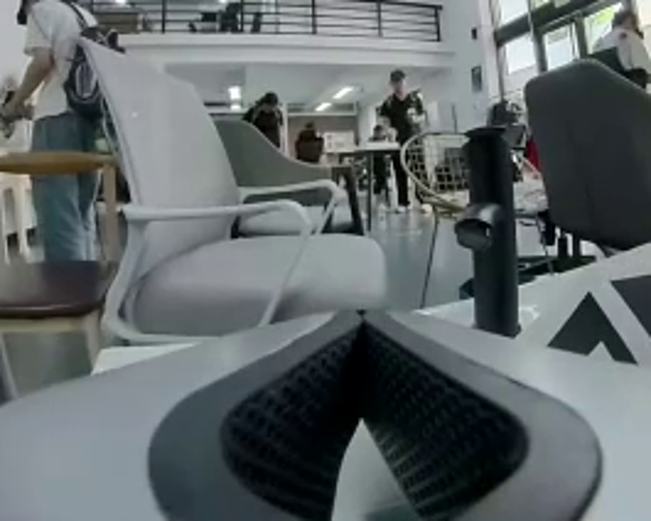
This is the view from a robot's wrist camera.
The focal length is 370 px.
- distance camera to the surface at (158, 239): 64.3 cm
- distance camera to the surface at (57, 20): 119.6 cm
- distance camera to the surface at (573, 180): 76.7 cm
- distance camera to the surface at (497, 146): 26.2 cm
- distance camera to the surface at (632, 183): 60.0 cm
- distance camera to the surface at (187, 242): 75.4 cm
